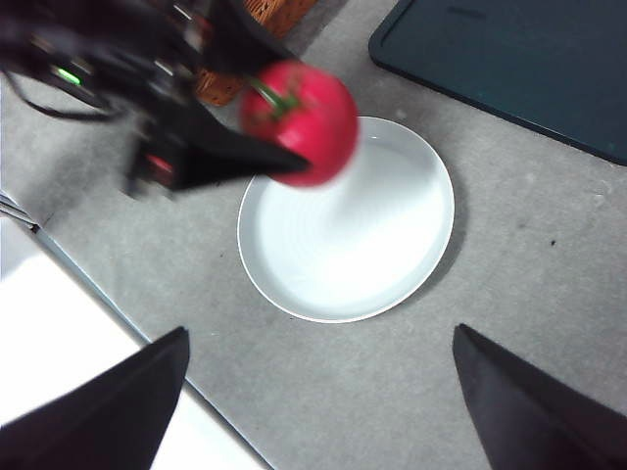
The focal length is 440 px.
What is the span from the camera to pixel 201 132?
0.210 m

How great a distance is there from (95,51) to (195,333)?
10.05 inches

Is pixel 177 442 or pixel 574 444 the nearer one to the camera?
pixel 574 444

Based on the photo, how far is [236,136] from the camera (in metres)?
0.223

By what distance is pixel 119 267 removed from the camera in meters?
0.442

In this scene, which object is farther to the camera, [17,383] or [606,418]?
[17,383]

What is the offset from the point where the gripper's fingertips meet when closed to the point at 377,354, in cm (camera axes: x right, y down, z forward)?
(4.2, 6.2, 21.2)

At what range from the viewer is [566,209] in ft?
1.086

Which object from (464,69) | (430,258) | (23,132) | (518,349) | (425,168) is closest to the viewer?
(518,349)

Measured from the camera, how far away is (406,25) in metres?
0.435

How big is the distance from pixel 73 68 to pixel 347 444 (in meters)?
0.288

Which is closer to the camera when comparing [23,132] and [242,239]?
[242,239]

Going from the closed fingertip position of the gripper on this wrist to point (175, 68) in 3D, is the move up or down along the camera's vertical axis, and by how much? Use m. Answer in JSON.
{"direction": "up", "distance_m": 0.106}

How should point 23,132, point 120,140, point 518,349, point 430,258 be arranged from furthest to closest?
point 23,132, point 120,140, point 430,258, point 518,349

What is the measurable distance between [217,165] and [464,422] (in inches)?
9.27

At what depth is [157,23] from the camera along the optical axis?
0.659 ft

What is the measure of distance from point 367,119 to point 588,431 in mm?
349

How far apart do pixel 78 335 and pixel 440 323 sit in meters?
0.337

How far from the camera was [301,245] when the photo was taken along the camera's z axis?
0.384 metres

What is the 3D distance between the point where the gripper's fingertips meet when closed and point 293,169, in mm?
135

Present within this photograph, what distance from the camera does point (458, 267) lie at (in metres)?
0.340

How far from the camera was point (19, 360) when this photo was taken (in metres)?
0.436

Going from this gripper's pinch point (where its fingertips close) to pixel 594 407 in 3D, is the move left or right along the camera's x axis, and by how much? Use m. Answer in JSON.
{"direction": "right", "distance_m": 0.048}

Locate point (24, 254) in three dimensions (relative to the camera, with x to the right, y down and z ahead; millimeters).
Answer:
(-327, 22, 487)

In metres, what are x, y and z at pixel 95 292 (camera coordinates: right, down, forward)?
(-0.226, 0.059, 0.445)

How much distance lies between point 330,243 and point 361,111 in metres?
0.136

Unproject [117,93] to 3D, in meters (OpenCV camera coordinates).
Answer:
(-0.098, -0.067, 0.213)
